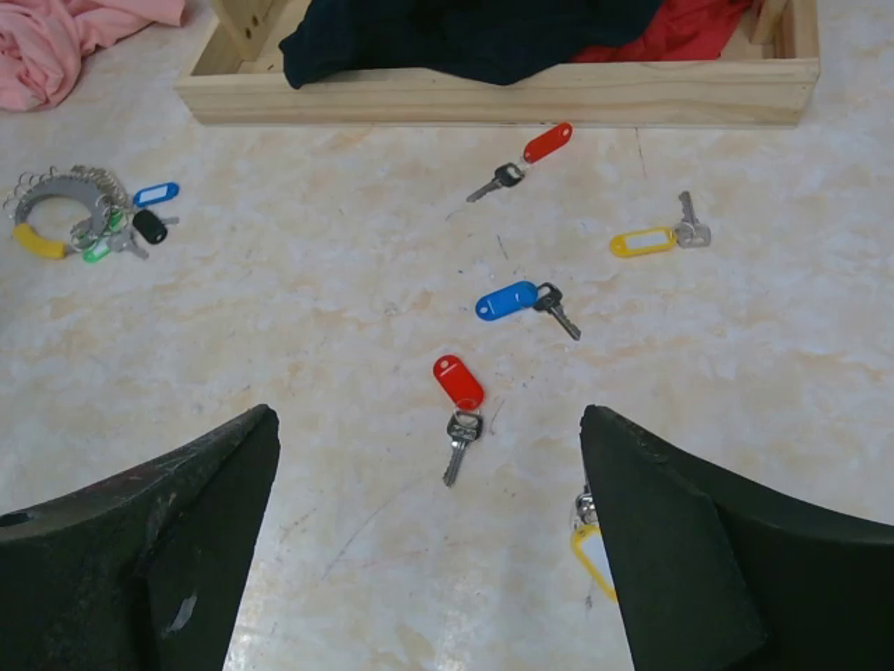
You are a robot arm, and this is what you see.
**Question:** The gripper needs to line up with the red key @ (461, 385); what side-to-side move does that take?
**Answer:** 15 mm to the right

**Question:** The yellow key @ (650, 241) is on the left or the right of the end effector?
**Answer:** Right

**Question:** What is the depth gap between the gripper fingertips and the blue key @ (517, 297), along the approach direction only?
**Answer:** 203 mm

**Question:** I'm aiming for the blue key @ (517, 297): left or right from here?
**Answer:** Right

**Question:** Give the depth of the red key @ (461, 385) relative to the camera.
**Answer:** 389 mm

**Question:** What's the along-axis gap between the gripper tips and the yellow key @ (650, 241)?
**Answer:** 241 mm

